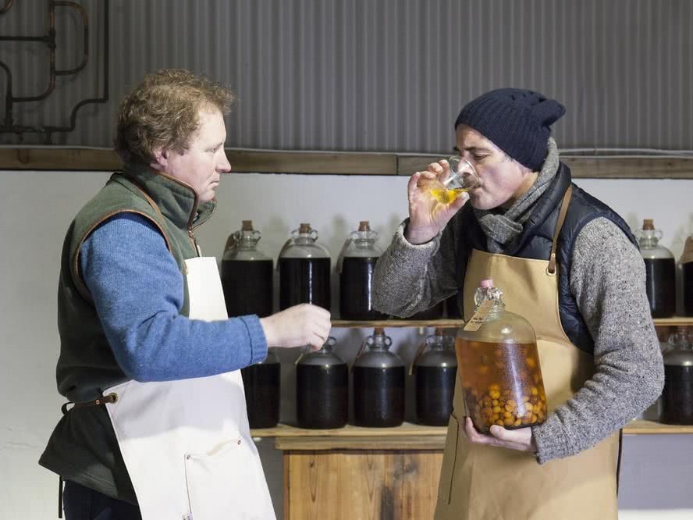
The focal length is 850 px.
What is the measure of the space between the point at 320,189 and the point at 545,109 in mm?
1503

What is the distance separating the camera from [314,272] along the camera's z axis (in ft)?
9.43

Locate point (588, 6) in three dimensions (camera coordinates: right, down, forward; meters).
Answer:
(0.92, -0.96, 3.21)

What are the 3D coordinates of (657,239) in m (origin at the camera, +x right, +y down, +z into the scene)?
(1.09, -0.07, 2.97)

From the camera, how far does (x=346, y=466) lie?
8.96 ft

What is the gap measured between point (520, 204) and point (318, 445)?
1.39m

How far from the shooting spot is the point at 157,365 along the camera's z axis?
121 centimetres

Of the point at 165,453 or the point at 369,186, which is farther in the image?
the point at 369,186

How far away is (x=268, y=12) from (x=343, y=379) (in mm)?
1356

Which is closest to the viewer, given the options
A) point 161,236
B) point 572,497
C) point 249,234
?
point 161,236

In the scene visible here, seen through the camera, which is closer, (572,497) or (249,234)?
(572,497)

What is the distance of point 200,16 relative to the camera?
307cm

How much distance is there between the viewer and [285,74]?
311cm

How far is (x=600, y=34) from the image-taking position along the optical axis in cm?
321

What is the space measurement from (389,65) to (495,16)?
0.44m

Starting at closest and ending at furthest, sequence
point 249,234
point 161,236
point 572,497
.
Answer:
1. point 161,236
2. point 572,497
3. point 249,234

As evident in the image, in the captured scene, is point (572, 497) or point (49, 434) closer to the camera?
point (572, 497)

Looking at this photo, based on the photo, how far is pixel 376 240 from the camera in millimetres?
3027

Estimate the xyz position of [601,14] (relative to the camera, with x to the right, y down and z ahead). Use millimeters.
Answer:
(963, -928, 3211)

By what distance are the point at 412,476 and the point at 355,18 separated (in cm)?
164

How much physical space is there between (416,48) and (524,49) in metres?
0.41

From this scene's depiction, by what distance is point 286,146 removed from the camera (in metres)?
3.09

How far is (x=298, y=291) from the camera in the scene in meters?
2.87
